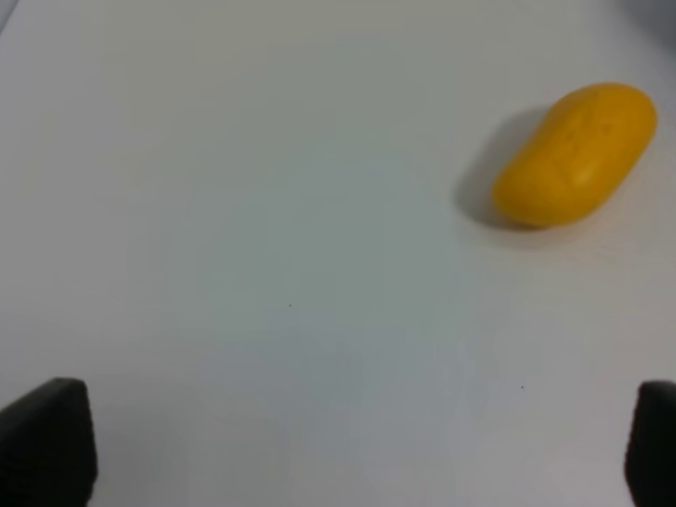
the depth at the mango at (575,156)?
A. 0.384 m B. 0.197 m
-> A.
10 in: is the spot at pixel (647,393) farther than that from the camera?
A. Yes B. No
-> B.
